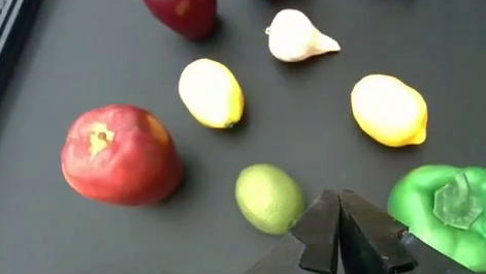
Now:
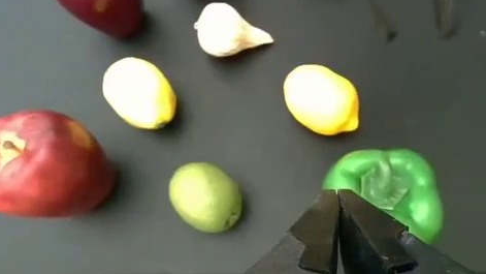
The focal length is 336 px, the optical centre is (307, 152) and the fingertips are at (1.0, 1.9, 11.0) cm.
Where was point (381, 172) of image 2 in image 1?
[458, 190]
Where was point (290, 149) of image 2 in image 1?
[353, 158]
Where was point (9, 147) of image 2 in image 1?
[102, 138]
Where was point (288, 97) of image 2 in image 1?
[355, 106]
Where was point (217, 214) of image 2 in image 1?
[280, 217]
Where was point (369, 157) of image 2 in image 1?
[443, 173]
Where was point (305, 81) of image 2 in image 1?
[374, 91]
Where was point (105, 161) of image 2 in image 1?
[177, 157]
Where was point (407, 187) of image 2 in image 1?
[481, 207]
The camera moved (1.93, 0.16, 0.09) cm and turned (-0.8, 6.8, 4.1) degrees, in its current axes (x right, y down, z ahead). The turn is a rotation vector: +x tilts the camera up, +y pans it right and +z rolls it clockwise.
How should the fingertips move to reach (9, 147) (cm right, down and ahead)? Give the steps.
Same point in image 1: (102, 138)
Lens distortion: small
With the camera's turn undone = (102, 138) rotated by (0.8, -6.8, -4.1) degrees = (42, 149)
Disparity in x = 42 - 9 = 33 px
Pixels from centre = 42 - 307 = -265 px
Depth = (focal length × move right - pixels from centre × move ahead) / disparity = (336 × 1.93 - (-265) × 0.09) / 33 = (648.48 - (-23.85)) / 33 = 672.33 / 33 = 20.4 cm
Right of the camera ≈ -18.3 cm
Down from the camera ≈ -0.3 cm
From the fingertips = (right, down, depth) - fingertips = (-18.3, -0.3, 20.4) - (1.0, 1.9, 11.0) = (-19.3, -2.2, 9.4) cm
Between the fingers? no
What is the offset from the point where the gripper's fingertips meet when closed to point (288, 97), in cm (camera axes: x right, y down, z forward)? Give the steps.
Same point in image 1: (355, 106)
Lens distortion: small
With the camera's turn undone = (355, 106) rotated by (0.8, -6.8, -4.1) degrees = (311, 100)
Disparity in x = 311 - 288 = 23 px
Pixels from centre = 311 - 307 = 4 px
Depth = (focal length × move right - pixels from centre × move ahead) / disparity = (336 × 1.93 - 4 × 0.09) / 23 = (648.48 - 0.36) / 23 = 648.12 / 23 = 28.2 cm
Right of the camera = (x - centre x) × depth / focal length = (288 - 307) × 28.2 / 336 = -1.6 cm
Down from the camera = (y - centre y) × depth / focal length = (97 - 152) × 28.2 / 336 = -4.6 cm
From the fingertips = (right, down, depth) - fingertips = (-1.6, -4.6, 28.2) - (1.0, 1.9, 11.0) = (-2.6, -6.5, 17.2) cm
Between the fingers? no
